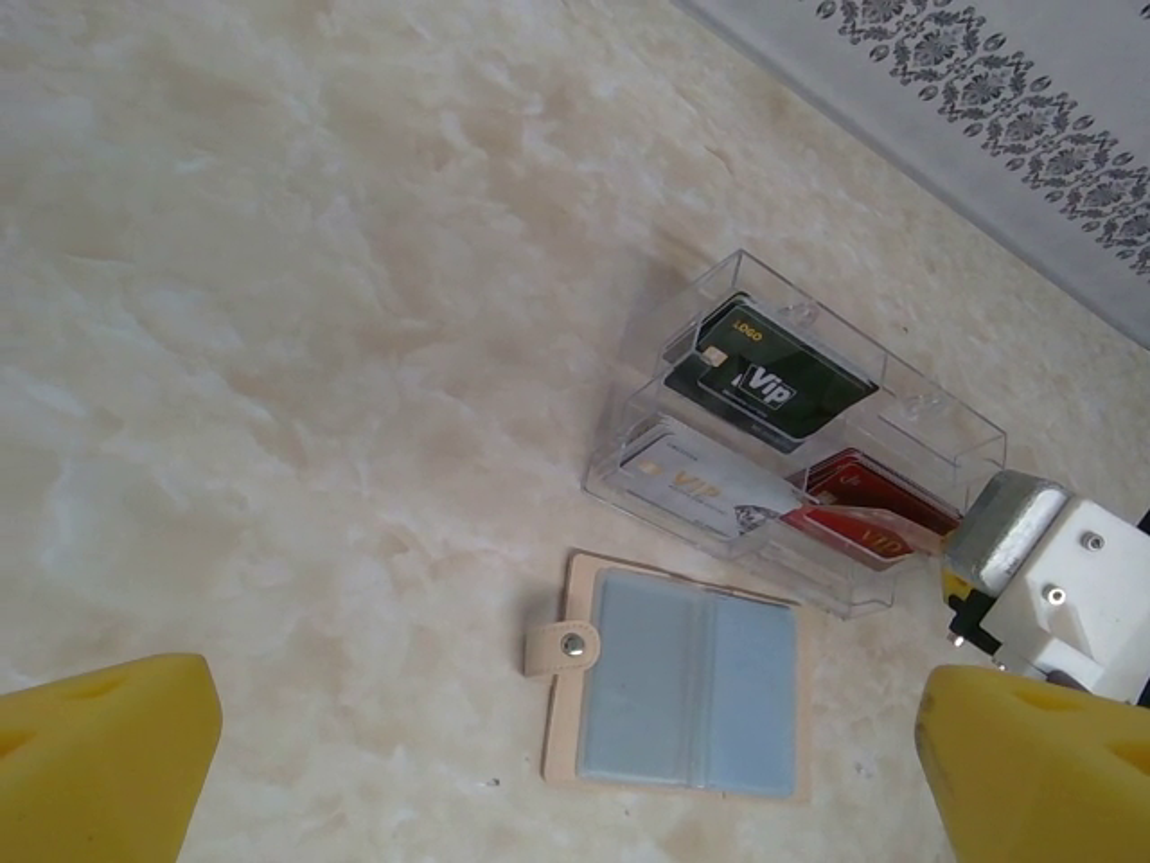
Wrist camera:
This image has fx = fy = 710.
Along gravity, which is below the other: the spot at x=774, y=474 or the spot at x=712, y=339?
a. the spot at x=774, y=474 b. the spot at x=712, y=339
a
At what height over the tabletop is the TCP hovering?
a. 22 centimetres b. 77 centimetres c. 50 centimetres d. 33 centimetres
a
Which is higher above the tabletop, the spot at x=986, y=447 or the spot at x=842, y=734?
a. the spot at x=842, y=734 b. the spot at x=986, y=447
b
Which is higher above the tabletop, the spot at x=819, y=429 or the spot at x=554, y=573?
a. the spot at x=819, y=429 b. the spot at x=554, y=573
a
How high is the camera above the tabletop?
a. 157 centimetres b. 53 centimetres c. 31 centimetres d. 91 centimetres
c
